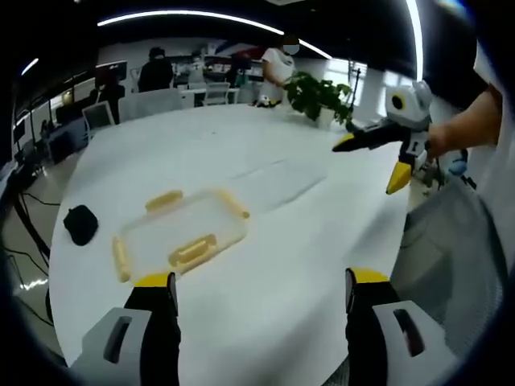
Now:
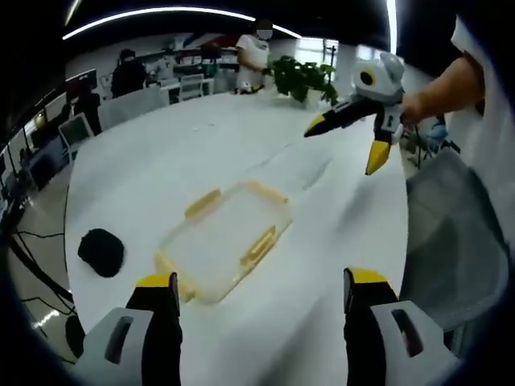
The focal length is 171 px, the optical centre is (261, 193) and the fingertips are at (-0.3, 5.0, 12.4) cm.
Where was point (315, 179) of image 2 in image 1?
[292, 198]
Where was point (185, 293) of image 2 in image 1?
[122, 272]
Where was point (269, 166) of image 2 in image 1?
[245, 179]
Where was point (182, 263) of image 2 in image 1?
[135, 249]
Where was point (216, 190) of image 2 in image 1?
[179, 191]
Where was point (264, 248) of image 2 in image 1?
[201, 255]
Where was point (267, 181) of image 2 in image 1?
[236, 193]
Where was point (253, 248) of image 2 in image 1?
[182, 250]
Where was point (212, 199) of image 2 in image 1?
[173, 200]
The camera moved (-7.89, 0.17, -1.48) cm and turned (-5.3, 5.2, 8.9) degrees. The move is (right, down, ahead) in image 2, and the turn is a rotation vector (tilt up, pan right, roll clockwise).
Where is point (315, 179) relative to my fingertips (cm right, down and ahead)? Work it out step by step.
In image 1: (292, 198)
Lens distortion: small
With the camera's turn undone = (292, 198) rotated by (5.3, -5.2, -8.9) degrees = (275, 179)
Shift in x = 275 - 315 = -40 px
Pixels from centre = 275 - 261 = 14 px
Depth = (focal length · move right - pixels from centre · move ahead) / shift = (171 · (-7.89) - 14 · (-1.48)) / (-40) = (-1349.19 - (-20.72)) / (-40) = -1328.47 / (-40) = 33.2 cm
Right of the camera ≈ 10.7 cm
Down from the camera ≈ -2.8 cm
Offset = (right, down, depth) - fingertips = (10.7, -2.8, 33.2) - (-0.3, 5.0, 12.4) = (11.0, -7.8, 20.8) cm
Would the fingertips close on that exact spot? no
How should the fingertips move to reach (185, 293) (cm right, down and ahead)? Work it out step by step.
In image 1: (122, 272)
Lens distortion: too large to triangulate
Depth by eye ≈ 14.2 cm
Right of the camera ≈ -7.9 cm
Down from the camera ≈ 10.3 cm
Offset = (right, down, depth) - fingertips = (-7.9, 10.3, 14.2) - (-0.3, 5.0, 12.4) = (-7.6, 5.3, 1.8) cm
Would the fingertips close on that exact spot? no
